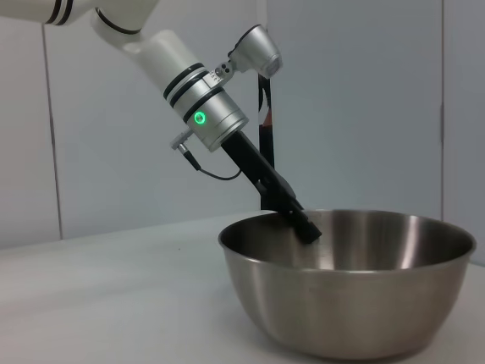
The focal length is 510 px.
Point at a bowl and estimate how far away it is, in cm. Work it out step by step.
Location: (369, 292)
Opposite edges: (234, 284), (460, 284)
Apparent size = 460 - 234 = 226 px
True size ≈ 18.3 cm
Distance from the camera = focal length · true size / apparent size = 510 · 18.3 / 226 = 41.3 cm
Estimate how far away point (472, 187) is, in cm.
64.2
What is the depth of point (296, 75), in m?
0.95
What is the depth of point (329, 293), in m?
0.38
